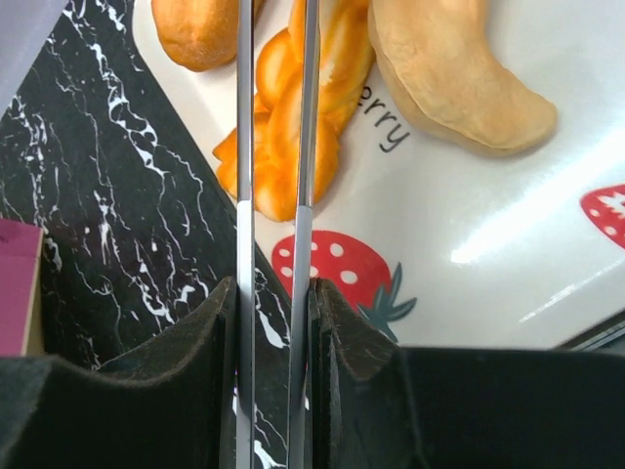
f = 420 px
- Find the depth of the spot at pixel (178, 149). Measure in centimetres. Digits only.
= 30.8
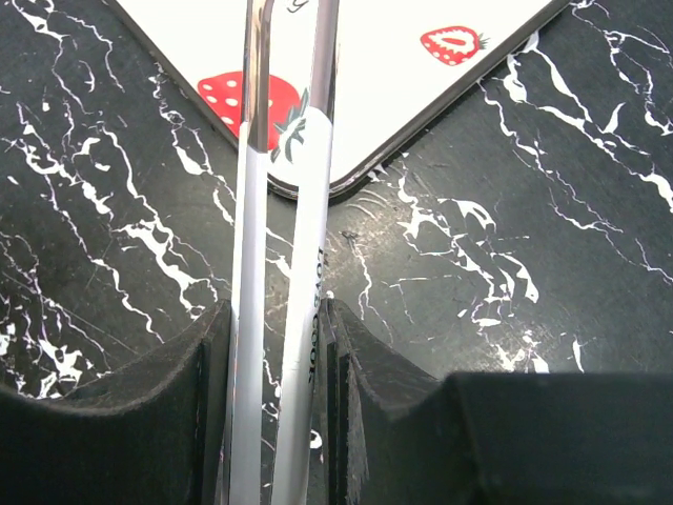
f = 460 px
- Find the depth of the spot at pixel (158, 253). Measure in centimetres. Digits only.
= 30.2
